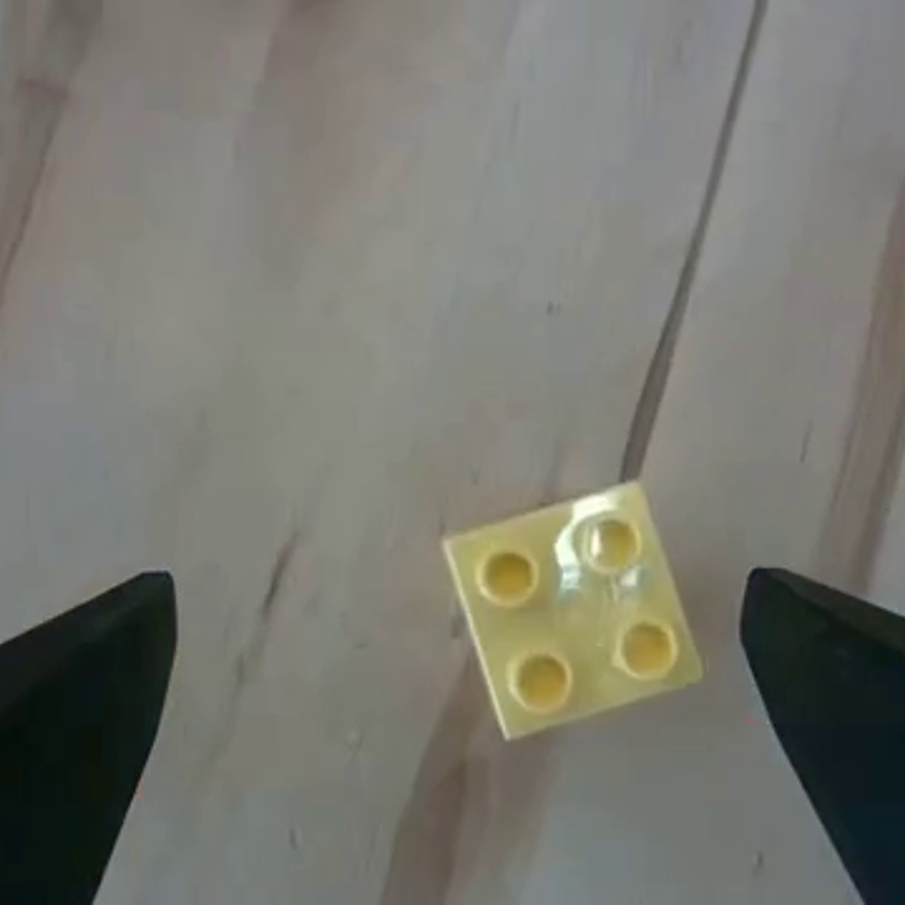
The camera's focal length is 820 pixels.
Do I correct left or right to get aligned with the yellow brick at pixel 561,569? right
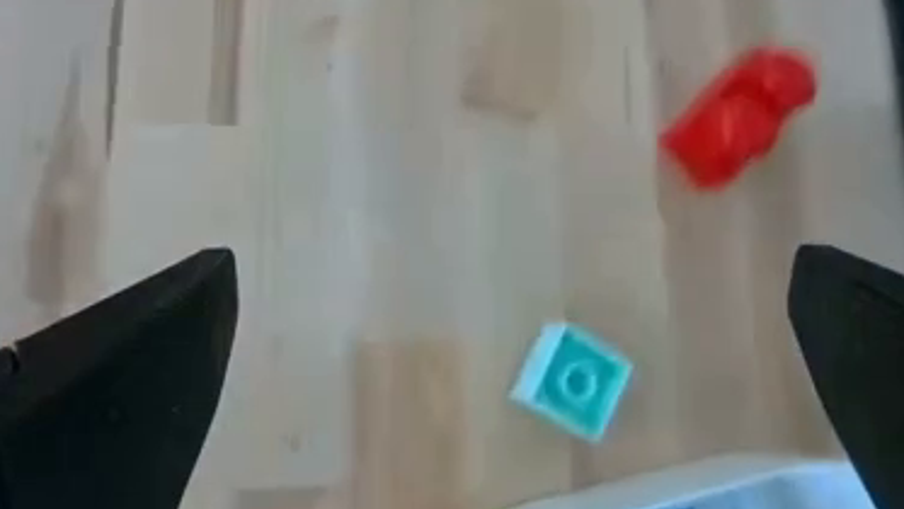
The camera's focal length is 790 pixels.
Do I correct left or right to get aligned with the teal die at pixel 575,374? right
